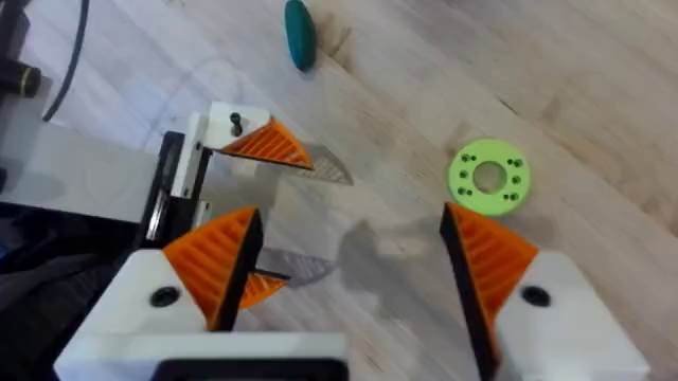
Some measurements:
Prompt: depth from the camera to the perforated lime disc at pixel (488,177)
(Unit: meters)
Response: 0.458

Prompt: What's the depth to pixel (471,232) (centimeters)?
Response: 15.9

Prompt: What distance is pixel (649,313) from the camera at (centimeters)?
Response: 42.6

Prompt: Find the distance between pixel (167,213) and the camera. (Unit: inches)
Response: 12.4

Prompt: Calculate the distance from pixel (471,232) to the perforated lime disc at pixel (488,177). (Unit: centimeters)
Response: 32.3

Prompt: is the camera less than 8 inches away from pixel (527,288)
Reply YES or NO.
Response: YES

